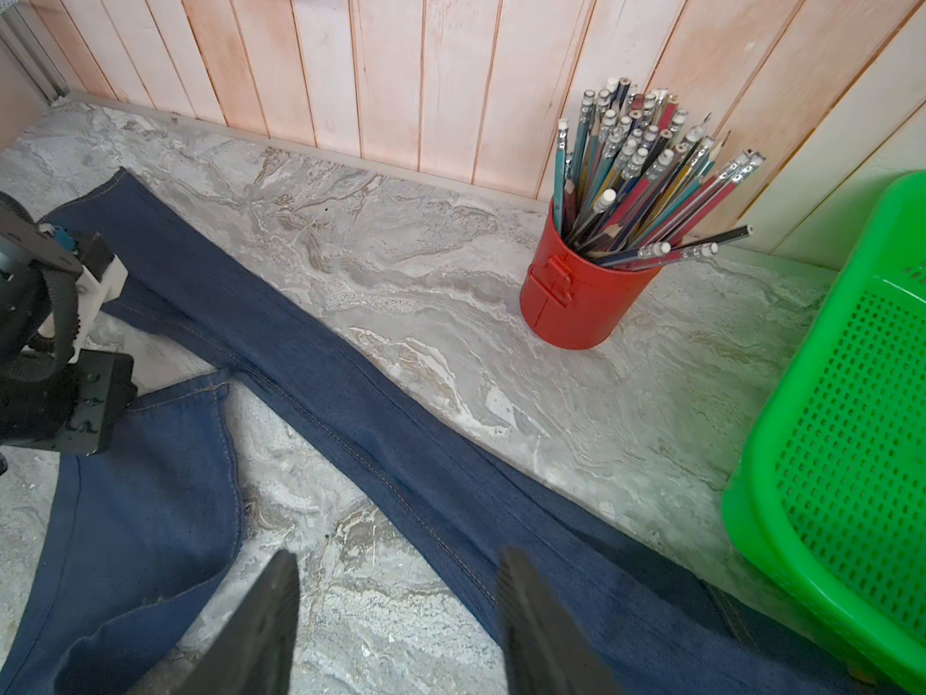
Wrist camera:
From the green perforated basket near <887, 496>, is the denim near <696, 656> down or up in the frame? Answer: Down.
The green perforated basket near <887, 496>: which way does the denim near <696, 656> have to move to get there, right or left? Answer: Right.
